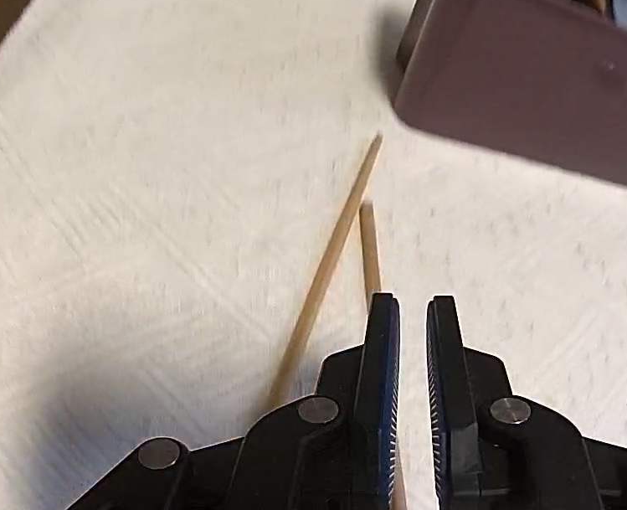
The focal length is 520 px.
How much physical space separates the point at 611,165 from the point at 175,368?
0.270m

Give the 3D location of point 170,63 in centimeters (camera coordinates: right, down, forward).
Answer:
(-8.3, -10.3, 26.6)

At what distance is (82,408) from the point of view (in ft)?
0.565

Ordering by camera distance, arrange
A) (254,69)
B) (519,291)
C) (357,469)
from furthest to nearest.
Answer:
(254,69) → (519,291) → (357,469)

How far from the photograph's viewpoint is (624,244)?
10.46 inches

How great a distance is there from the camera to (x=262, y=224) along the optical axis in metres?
0.228

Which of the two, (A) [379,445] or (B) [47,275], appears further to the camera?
(B) [47,275]

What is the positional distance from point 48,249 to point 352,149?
157 millimetres

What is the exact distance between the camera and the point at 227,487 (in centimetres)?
7.2

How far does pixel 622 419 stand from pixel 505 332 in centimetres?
7.6

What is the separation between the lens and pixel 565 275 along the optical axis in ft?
0.806

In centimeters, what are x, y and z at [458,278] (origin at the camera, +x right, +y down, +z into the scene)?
(6.7, 1.2, 23.3)

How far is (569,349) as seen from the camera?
0.731ft

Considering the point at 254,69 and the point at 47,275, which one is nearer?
the point at 47,275

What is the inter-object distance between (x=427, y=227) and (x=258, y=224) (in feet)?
0.267

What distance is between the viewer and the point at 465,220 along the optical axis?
25.2 centimetres

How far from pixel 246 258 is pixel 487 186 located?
0.138 metres

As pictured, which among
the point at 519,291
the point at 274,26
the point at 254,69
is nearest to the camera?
the point at 519,291

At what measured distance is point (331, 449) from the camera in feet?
0.257

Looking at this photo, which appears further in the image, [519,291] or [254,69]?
[254,69]

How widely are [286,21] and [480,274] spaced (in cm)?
19.9

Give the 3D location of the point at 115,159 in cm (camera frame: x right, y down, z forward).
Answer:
(-9.4, -4.1, 22.8)

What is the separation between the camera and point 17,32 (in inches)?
9.94
